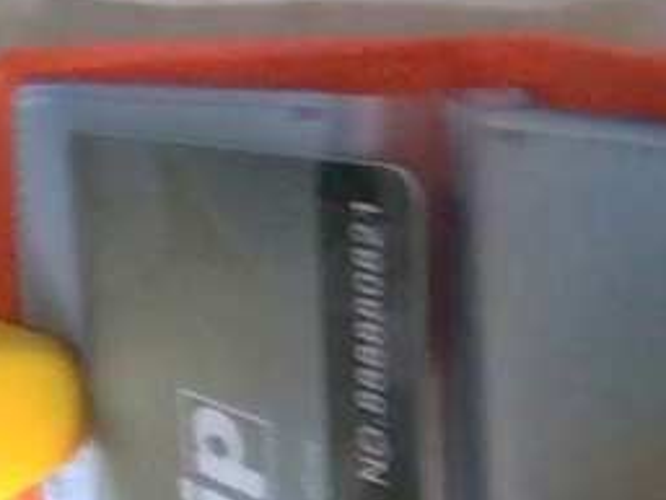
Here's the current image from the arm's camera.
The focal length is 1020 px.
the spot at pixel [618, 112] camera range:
7.9 cm
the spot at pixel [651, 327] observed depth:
7.5 cm
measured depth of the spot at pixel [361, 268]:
9.0 cm
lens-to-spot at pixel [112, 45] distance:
12.7 cm
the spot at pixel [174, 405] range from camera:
11.4 cm
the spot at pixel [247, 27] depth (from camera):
11.0 cm
